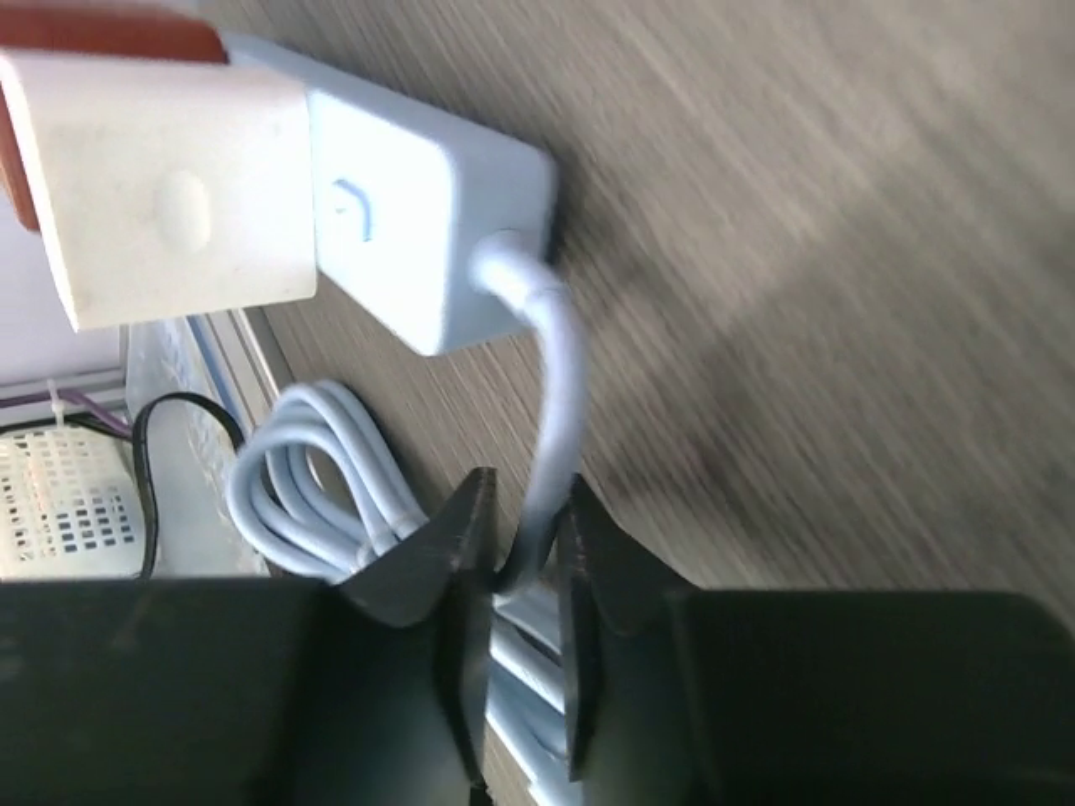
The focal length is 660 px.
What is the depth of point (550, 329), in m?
0.116
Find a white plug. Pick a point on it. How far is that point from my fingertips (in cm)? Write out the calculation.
Where the fingertips would meet: pixel (527, 482), depth ≈ 14.9 cm
White plug: pixel (415, 183), depth ≈ 12.6 cm
Ahead = object depth - fingertip depth = 12.6 - 14.9 = -2.3 cm
Right of the fingertips ≈ -2.1 cm
Down from the fingertips ≈ -6.0 cm
Distance = sqrt(ahead^2 + right^2 + down^2) = sqrt((-2.3)^2 + (-2.1)^2 + (-6.0)^2) = 6.8 cm
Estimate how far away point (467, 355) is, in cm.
18.4
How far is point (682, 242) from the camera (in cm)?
12.4
